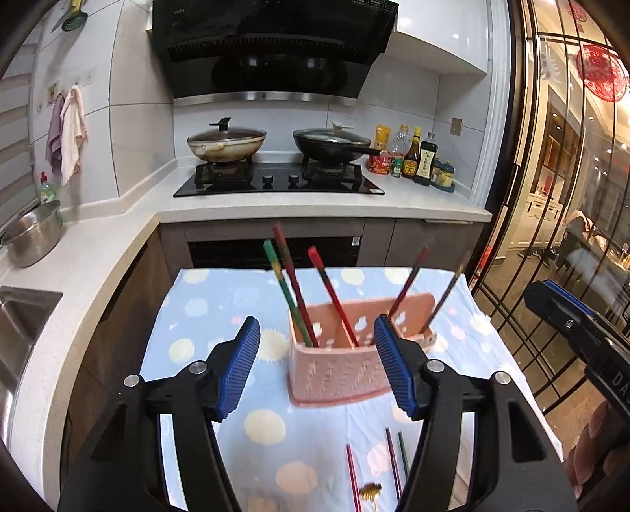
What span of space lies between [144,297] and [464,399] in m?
0.72

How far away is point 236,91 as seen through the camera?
88.9 cm

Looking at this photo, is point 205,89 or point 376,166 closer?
point 205,89

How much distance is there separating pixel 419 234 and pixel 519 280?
0.60 m

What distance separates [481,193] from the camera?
92.8 centimetres

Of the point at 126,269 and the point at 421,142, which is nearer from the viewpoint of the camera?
the point at 126,269

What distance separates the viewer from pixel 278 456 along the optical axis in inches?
8.73

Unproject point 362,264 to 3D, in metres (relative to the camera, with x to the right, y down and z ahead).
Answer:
(0.180, 0.031, 0.916)

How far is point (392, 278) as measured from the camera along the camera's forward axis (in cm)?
53.6

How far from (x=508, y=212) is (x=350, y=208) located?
0.76m

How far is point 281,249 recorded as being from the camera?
0.766ft

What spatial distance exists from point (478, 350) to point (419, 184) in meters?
0.93

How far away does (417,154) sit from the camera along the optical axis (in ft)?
3.54

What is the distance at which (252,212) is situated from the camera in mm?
696

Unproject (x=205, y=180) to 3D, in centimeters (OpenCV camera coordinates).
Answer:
(-41.5, -28.4, 81.9)

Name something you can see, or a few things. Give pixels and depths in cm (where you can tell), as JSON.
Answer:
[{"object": "holder", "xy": [339, 355], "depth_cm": 21.4}, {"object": "soft blue cloth", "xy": [205, 315], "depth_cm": 40.1}, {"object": "dull steel bowl", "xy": [34, 234]}, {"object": "speckled white counter", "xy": [276, 203], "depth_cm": 71.1}, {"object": "black glass hob", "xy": [276, 183]}]

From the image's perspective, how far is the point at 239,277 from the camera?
0.49 m
